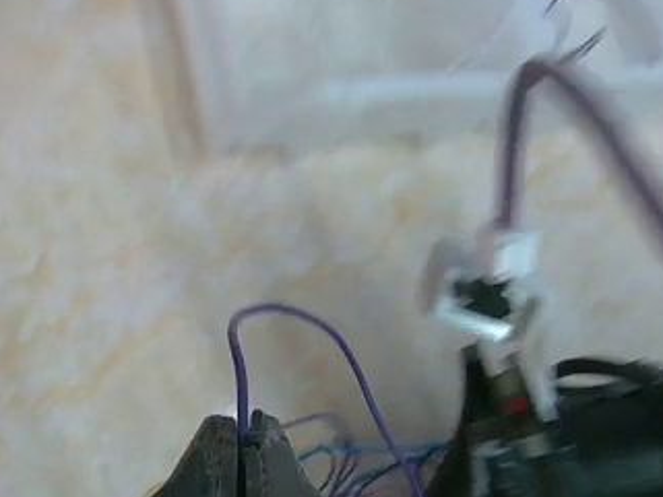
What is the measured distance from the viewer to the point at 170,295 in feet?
1.345

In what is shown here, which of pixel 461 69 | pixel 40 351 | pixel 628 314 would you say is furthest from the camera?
pixel 628 314

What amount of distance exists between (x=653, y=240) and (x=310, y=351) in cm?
26.6

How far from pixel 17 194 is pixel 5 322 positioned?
66 millimetres

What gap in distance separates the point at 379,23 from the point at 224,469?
1.461 feet

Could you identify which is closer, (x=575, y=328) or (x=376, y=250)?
(x=376, y=250)

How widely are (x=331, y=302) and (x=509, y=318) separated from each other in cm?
14.3

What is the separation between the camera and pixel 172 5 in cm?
46.5

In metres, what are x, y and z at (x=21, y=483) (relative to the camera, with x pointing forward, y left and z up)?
(0.349, 0.142, -0.108)

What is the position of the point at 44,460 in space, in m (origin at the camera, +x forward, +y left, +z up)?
(0.357, 0.134, -0.099)

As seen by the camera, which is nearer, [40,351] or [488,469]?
[488,469]

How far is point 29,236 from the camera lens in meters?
0.389

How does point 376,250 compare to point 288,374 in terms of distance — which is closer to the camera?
point 288,374

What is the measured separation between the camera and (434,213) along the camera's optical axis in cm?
49.7

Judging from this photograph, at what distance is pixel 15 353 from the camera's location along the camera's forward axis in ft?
1.206

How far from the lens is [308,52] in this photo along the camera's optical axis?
492 millimetres

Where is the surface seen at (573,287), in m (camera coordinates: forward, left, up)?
(0.523, -0.149, -0.026)

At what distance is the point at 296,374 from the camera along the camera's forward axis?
426mm

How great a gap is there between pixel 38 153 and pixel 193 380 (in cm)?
14.0

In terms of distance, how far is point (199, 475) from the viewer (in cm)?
10.7

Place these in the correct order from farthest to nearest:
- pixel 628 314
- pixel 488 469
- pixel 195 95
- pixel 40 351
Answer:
pixel 628 314 → pixel 195 95 → pixel 40 351 → pixel 488 469

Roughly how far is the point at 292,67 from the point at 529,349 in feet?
0.759

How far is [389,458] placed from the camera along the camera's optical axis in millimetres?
432
